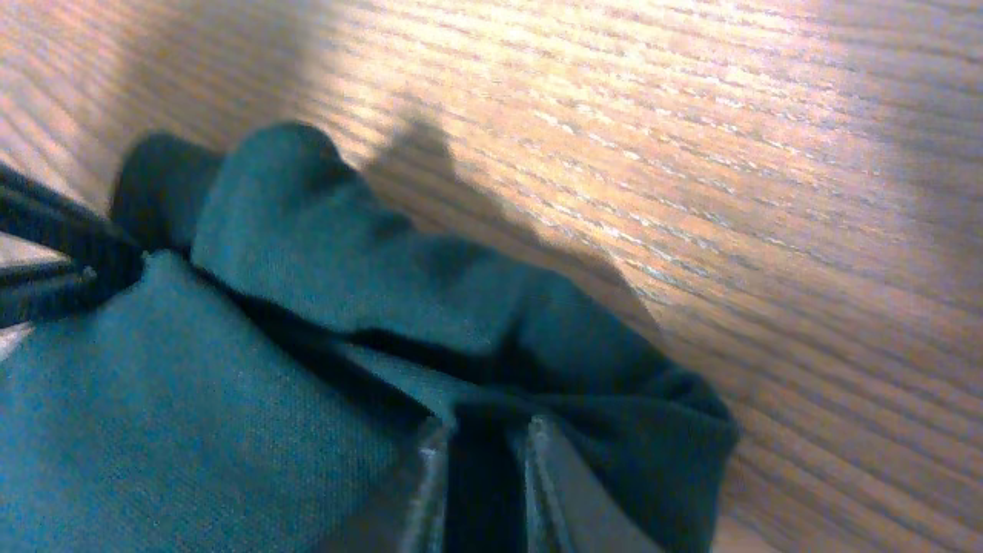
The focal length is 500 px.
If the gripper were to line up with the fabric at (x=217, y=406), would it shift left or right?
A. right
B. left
B.
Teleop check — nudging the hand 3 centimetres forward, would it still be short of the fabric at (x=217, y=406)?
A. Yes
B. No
B.
